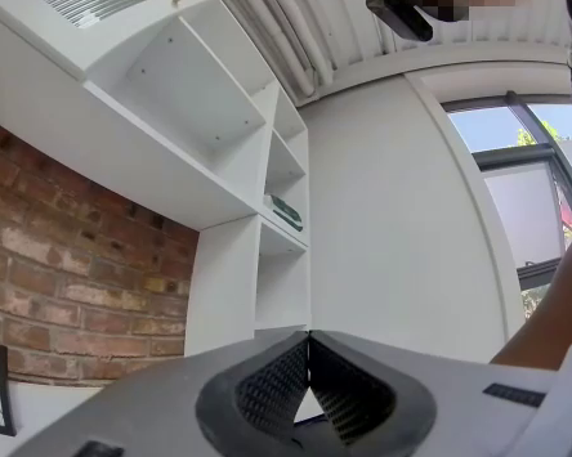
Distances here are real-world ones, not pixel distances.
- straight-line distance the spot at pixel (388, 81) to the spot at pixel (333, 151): 0.913 m
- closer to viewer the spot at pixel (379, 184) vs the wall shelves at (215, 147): the wall shelves at (215, 147)
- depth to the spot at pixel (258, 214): 0.480 m
